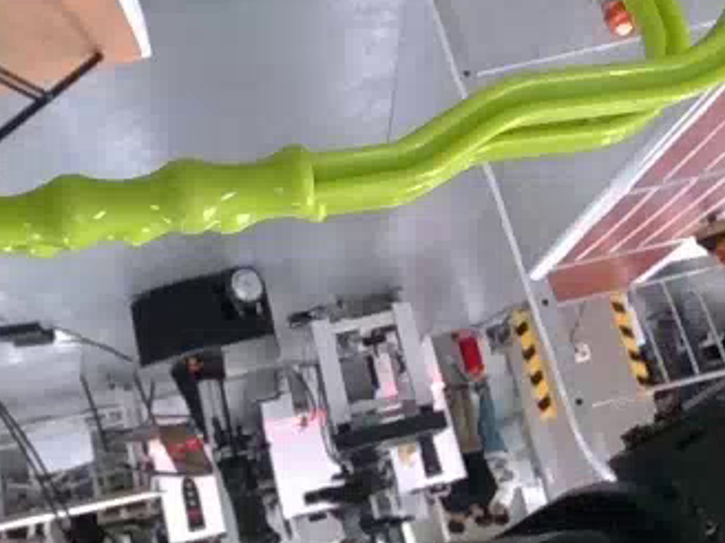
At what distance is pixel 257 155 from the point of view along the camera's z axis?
8.433 feet

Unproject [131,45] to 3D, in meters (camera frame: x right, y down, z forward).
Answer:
(-0.427, -0.420, 1.559)

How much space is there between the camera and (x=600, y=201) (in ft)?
1.649

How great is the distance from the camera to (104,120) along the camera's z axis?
2083mm

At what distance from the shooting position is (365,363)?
185.33 inches

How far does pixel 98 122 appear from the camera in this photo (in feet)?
6.836

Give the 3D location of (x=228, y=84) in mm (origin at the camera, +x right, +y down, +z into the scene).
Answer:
(-330, -460, 2104)

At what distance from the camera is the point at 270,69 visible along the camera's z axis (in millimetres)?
2096

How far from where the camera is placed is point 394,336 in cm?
470.1

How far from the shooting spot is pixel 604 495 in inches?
15.64

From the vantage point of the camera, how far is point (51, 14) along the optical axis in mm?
1406

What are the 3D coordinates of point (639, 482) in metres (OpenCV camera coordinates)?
(0.116, 0.089, 0.385)
